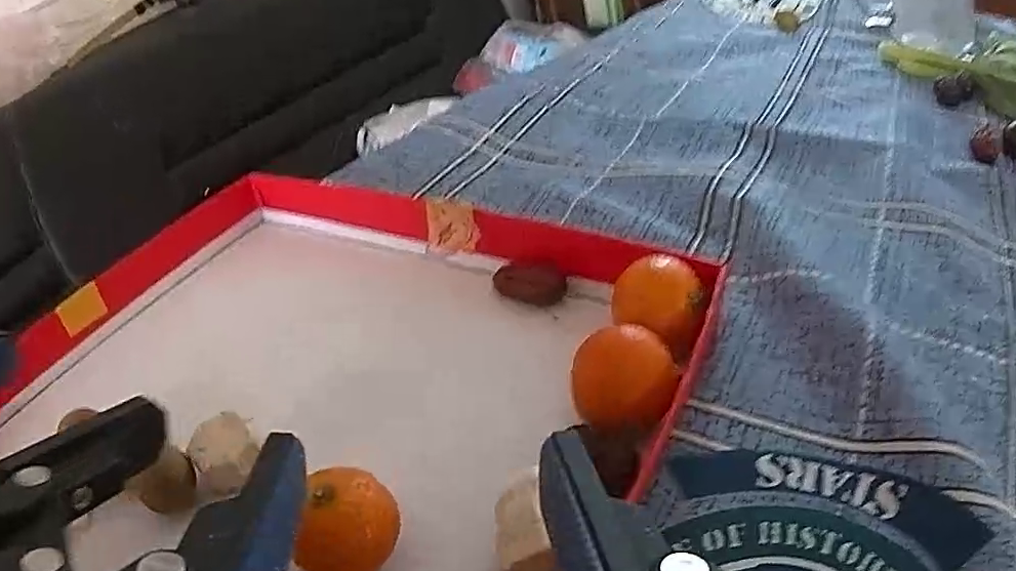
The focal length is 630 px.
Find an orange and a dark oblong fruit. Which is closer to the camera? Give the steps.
Orange: at (347, 526), depth ≈ 15.1 cm
Dark oblong fruit: at (531, 282), depth ≈ 24.6 cm
Depths: 15.1 < 24.6
Answer: orange
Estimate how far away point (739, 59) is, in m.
0.422
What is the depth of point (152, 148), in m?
0.907
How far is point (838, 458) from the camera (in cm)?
15.9
